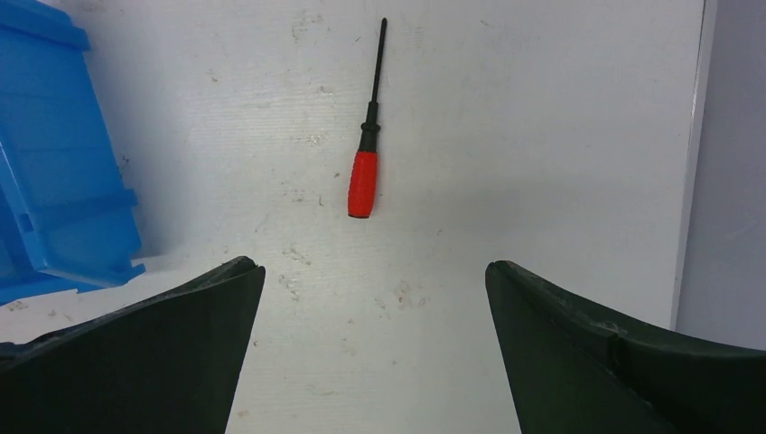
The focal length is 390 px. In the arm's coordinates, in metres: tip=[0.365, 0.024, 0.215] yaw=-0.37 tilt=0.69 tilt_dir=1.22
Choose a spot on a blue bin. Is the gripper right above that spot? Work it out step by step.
Blue bin: pixel (70, 243)
Going straight down, the gripper lands at: (380, 194)
Offset right in the picture ≈ -0.219 m
Offset up in the picture ≈ -0.024 m
Picture right, in the arm's axes = (cos(yaw), sin(yaw)) = (cos(-0.37), sin(-0.37)) = (0.932, -0.362)
Picture up, in the arm's axes = (-sin(yaw), cos(yaw)) = (0.362, 0.932)
Move = offset right × picture right + offset up × picture up = -0.219 × (0.932, -0.362) + (-0.024) × (0.362, 0.932) = (-0.213, 0.057) m
Target = tip + move = (0.365, 0.024) + (-0.213, 0.057) = (0.152, 0.081) m
Length of the move = √((-0.213)² + 0.057²) = 0.220 m
Lined up (within 0.02 m)? 0.220 ≥ 0.02, so no
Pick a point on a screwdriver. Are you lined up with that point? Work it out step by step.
Screwdriver: pixel (365, 160)
Going straight down, the gripper lands at: (380, 194)
Offset right in the picture ≈ -0.013 m
Offset up in the picture ≈ 0.030 m
Picture right, in the arm's axes = (cos(yaw), sin(yaw)) = (cos(-0.37), sin(-0.37)) = (0.932, -0.362)
Picture up, in the arm's axes = (-sin(yaw), cos(yaw)) = (0.362, 0.932)
Move = offset right × picture right + offset up × picture up = -0.013 × (0.932, -0.362) + 0.030 × (0.362, 0.932) = (-0.001, 0.033) m
Target = tip + move = (0.365, 0.024) + (-0.001, 0.033) = (0.364, 0.057) m
Length of the move = √((-0.001)² + 0.033²) = 0.033 m
Lined up (within 0.02 m)? 0.033 ≥ 0.02, so no
